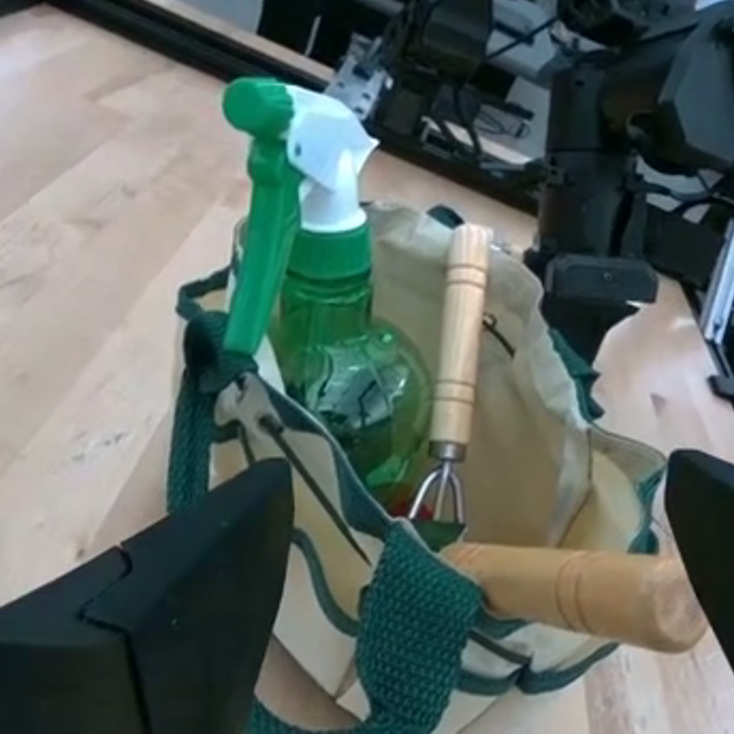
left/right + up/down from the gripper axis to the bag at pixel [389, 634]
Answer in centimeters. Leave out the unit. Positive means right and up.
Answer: [-1.5, -5.2]
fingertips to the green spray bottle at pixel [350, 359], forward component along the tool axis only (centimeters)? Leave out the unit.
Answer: 13.5
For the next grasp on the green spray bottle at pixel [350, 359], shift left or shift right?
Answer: left
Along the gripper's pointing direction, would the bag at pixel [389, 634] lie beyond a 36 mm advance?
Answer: No
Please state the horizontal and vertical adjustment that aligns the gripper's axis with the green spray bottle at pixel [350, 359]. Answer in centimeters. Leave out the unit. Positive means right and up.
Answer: [-3.2, -3.0]
